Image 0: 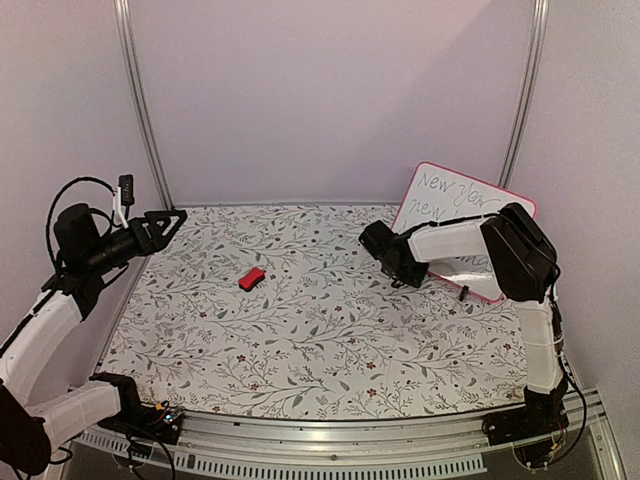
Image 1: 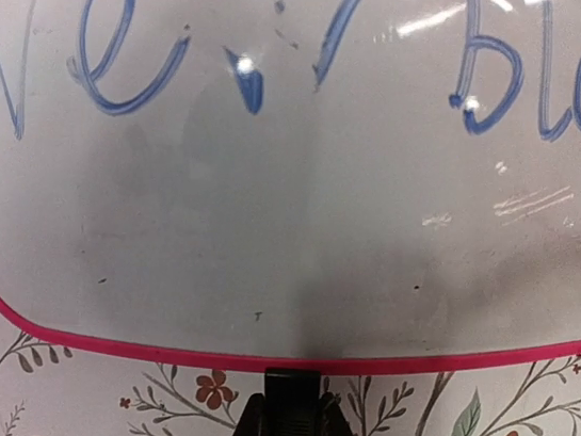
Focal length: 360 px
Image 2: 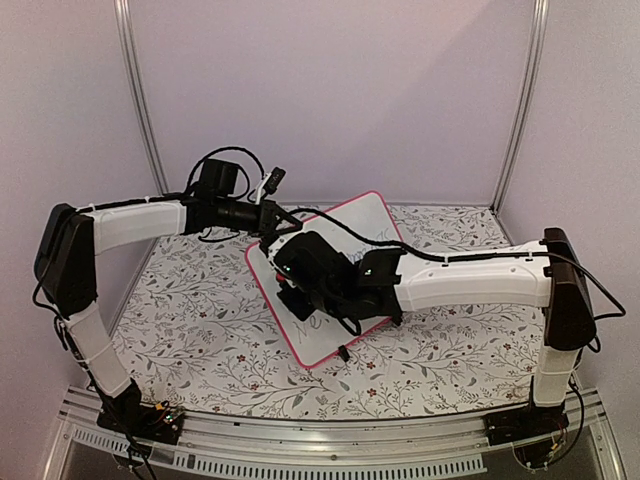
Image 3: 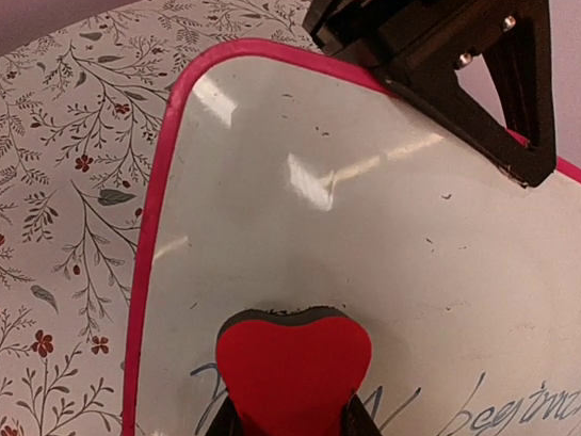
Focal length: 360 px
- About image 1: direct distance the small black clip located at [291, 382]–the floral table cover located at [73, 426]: 8.7 centimetres
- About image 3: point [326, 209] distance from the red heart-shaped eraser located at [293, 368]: 5.3 centimetres
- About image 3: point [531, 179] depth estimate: 11.4 centimetres
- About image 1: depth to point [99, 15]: 6.6 centimetres
